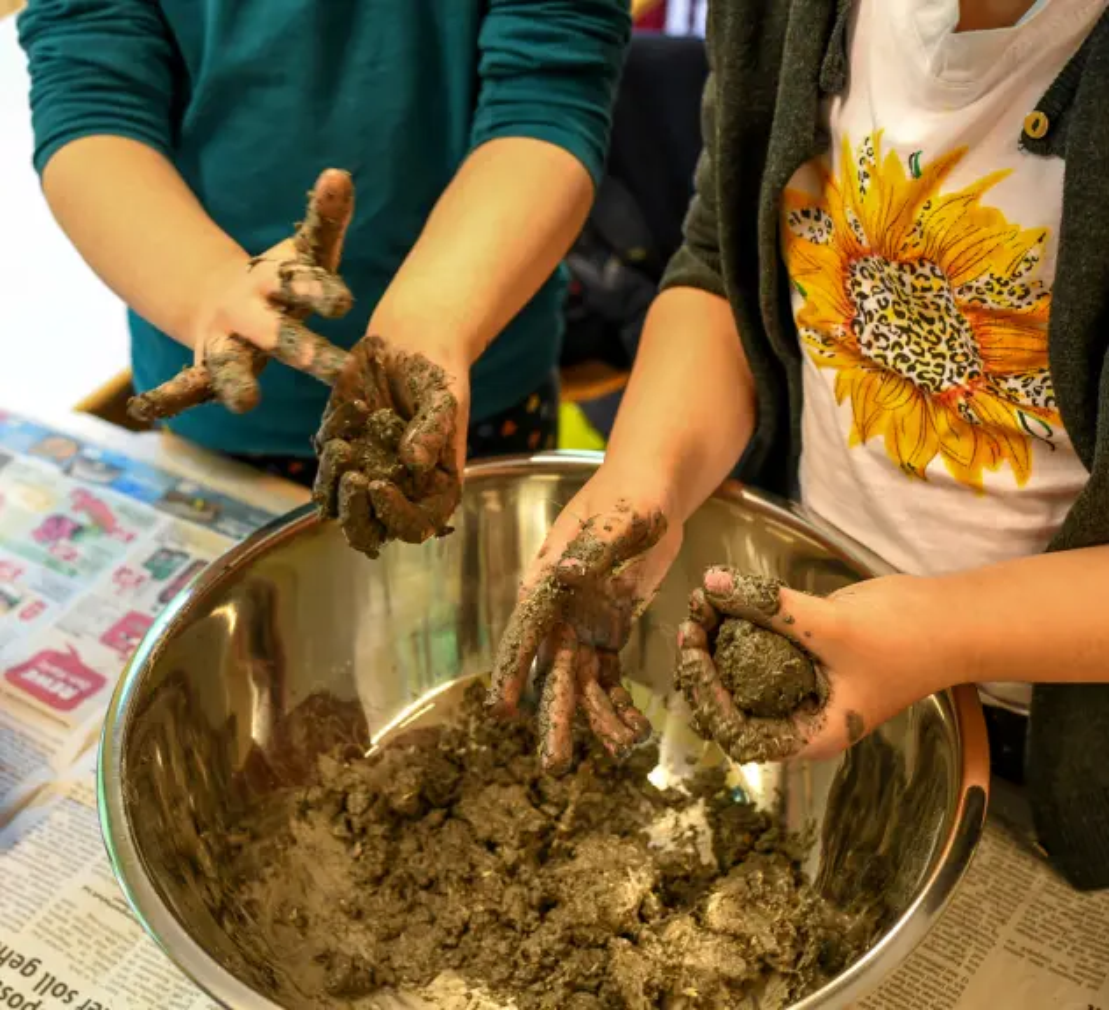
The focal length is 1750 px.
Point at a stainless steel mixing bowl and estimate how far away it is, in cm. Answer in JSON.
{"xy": [437, 630], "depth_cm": 85.8}
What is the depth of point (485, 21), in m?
0.849
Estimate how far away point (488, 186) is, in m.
0.825
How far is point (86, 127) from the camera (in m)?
0.833
